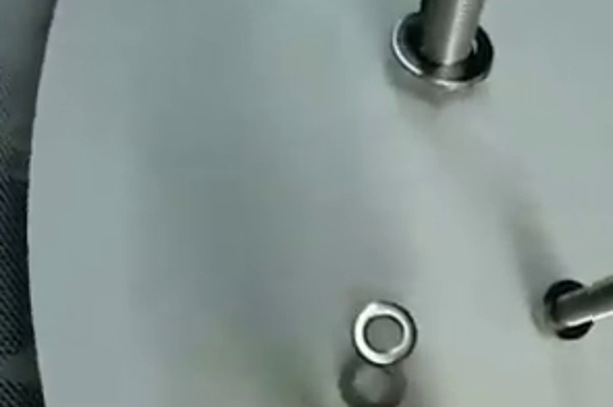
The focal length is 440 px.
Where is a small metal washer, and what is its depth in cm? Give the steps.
Location: (379, 312)
Endpoints: (385, 302), (385, 366)
Span in the image = 366 - 302 = 64 px
Actual span ≈ 2.0 cm
Depth = focal length * actual span / span in the image = 440 * 2.0 / 64 = 13.8 cm
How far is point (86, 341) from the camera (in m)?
0.132
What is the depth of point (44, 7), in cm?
19.2
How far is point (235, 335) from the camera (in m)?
0.132
